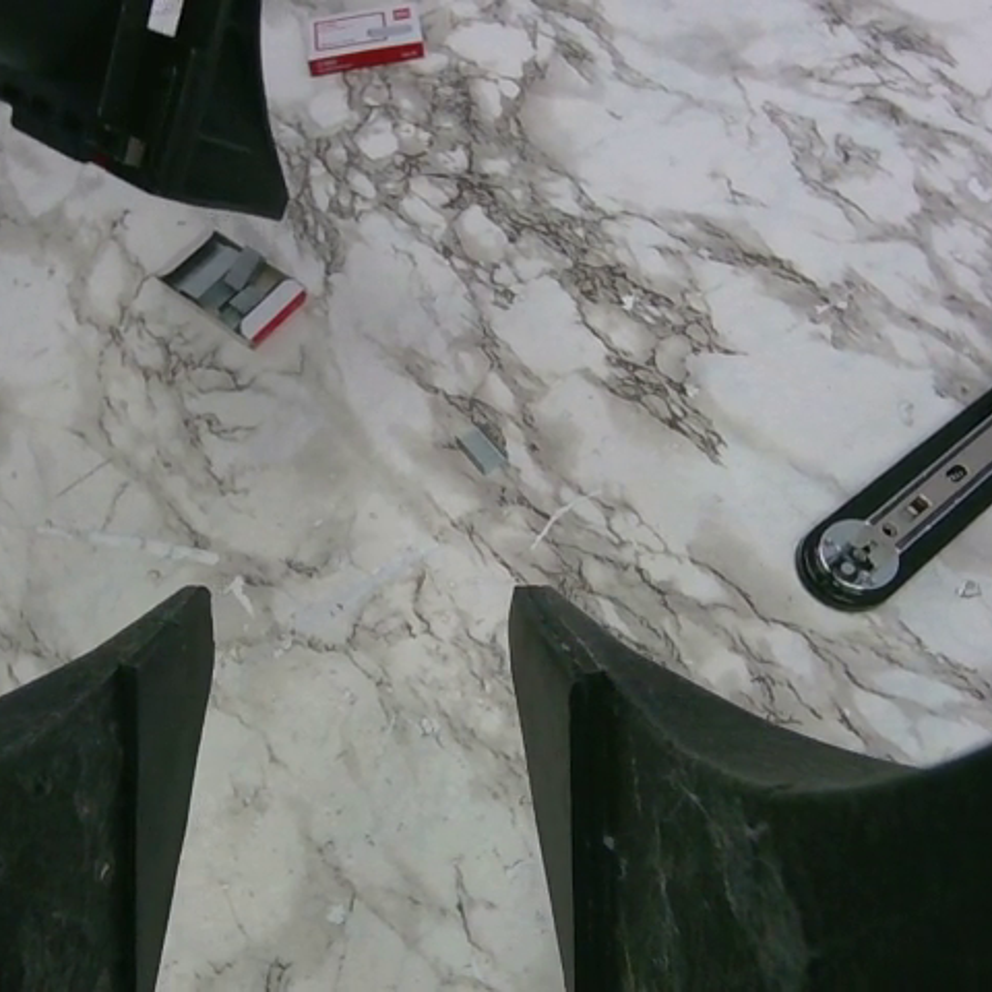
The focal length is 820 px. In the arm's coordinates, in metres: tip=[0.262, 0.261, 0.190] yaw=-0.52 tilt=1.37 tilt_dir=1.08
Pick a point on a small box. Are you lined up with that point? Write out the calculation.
Small box: pixel (226, 280)
Where the gripper would land, going straight down: (430, 768)
Gap right in the image ~ -0.095 m
Gap up in the image ~ 0.237 m
Image right, in the arm's axes = (cos(yaw), sin(yaw)) = (cos(-0.52), sin(-0.52)) = (0.868, -0.497)
Image up, in the arm's axes = (-sin(yaw), cos(yaw)) = (0.497, 0.868)
Move = gap right * image right + gap up * image up = -0.095 * (0.868, -0.497) + 0.237 * (0.497, 0.868) = (0.035, 0.253) m
Goal = tip + move = (0.262, 0.261) + (0.035, 0.253) = (0.297, 0.514) m
Length of the move = sqrt(0.035**2 + 0.253**2) = 0.255 m
Lined up (within 0.02 m)? 0.255 >= 0.02, so no
